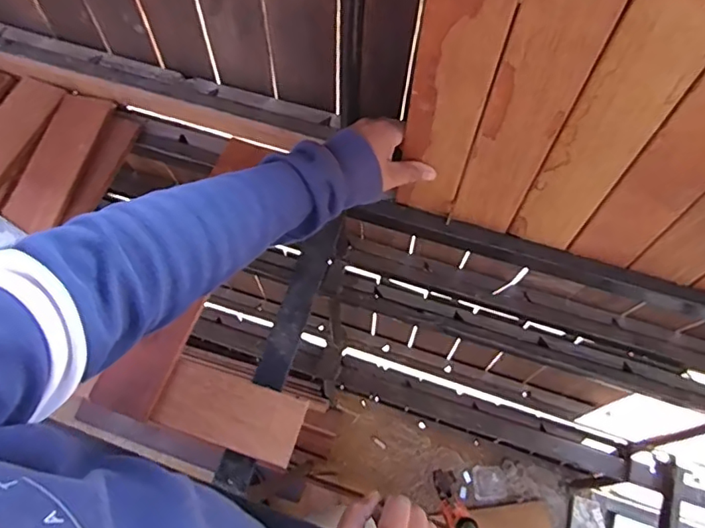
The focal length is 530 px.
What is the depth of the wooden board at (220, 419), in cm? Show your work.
Edge pixels: (165, 387), (297, 436)
Real size: about 14.3 cm
Size in pixels = sqrt((297 - 165)^2 + (436 - 387)^2) = 141 px
Distance = focal length * real size / size in pixels = 530 * 14.3 / 141 = 53.8 cm
